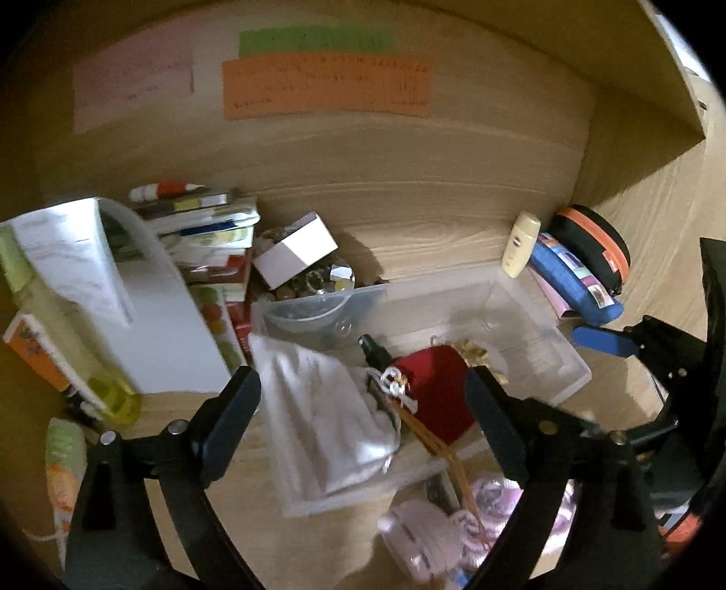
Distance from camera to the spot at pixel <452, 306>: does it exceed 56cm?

No.

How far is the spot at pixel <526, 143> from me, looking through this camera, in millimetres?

I'd say 296mm.

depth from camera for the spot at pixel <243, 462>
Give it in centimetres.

18.6cm from the camera.

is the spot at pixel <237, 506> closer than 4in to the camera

No.

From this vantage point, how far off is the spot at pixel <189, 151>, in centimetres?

Somewhere near 20.5cm.

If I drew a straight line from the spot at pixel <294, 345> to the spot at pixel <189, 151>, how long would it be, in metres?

Close to 0.211m.

